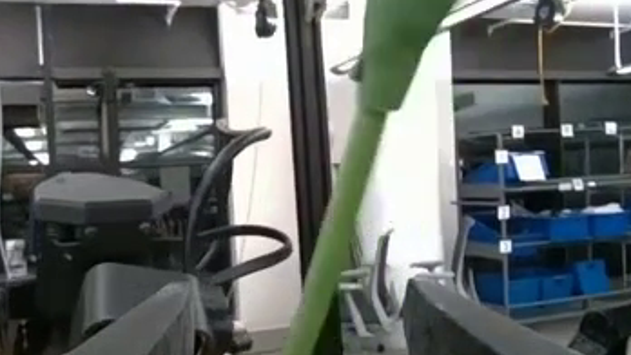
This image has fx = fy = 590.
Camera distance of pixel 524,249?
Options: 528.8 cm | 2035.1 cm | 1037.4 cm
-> 528.8 cm
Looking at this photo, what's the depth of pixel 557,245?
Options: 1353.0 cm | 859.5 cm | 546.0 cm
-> 546.0 cm
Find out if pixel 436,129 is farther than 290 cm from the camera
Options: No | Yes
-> Yes
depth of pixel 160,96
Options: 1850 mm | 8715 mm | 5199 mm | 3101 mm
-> 5199 mm
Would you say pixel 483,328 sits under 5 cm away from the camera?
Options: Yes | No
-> No
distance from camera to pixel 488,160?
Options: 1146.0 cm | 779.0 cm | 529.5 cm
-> 529.5 cm
